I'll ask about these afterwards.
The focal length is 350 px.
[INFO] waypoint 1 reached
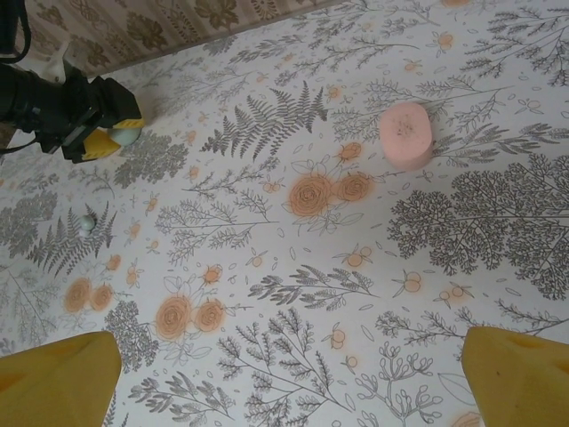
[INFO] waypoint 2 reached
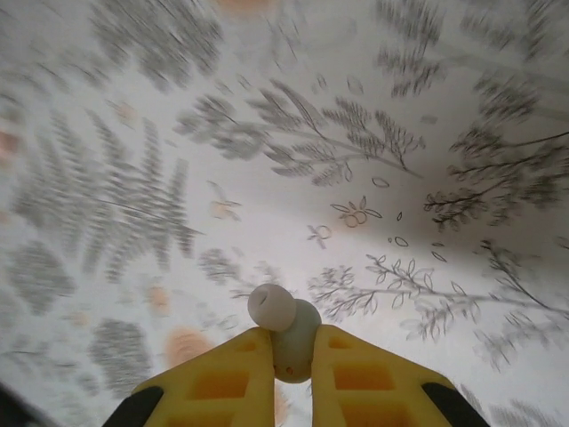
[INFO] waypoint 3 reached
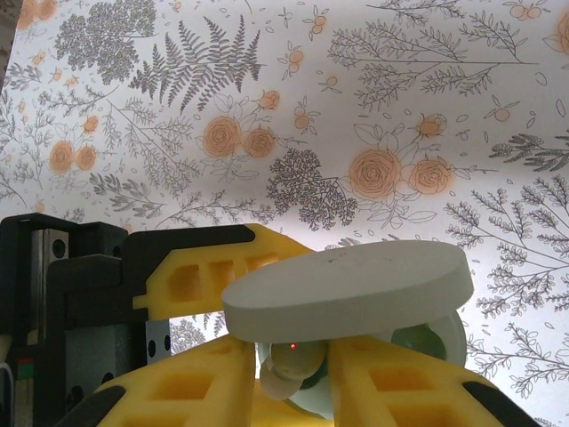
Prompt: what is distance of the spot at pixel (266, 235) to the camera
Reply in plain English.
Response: About 12 cm from the camera.

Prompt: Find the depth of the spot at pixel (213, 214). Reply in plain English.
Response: The spot at pixel (213, 214) sits about 32 cm away.

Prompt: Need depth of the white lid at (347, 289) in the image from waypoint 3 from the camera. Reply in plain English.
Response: Estimated at 7 cm.

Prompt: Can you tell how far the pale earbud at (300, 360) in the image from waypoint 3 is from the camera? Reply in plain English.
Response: Close to 9 cm.

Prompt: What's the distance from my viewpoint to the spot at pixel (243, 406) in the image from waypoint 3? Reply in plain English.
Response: Its depth is about 7 cm.

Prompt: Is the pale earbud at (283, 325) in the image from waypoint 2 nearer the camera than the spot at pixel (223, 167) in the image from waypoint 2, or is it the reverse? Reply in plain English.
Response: The pale earbud at (283, 325) in the image from waypoint 2 is closest.

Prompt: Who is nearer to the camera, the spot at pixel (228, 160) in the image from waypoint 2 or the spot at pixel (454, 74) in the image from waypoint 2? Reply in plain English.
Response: The spot at pixel (454, 74) in the image from waypoint 2 is closest.

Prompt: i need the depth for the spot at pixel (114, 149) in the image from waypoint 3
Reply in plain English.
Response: 38 cm or so.

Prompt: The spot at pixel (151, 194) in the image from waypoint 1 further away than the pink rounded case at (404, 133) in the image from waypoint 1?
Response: yep

